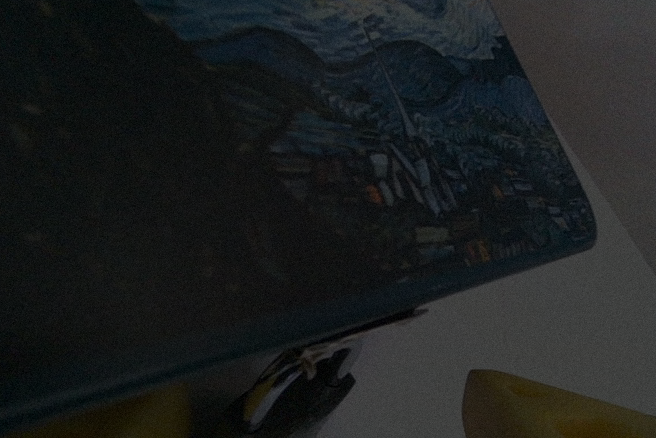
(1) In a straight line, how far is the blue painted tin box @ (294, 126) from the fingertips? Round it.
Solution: about 6 centimeters
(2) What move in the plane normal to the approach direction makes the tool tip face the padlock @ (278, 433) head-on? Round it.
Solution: 1 centimeter left, 1 centimeter down
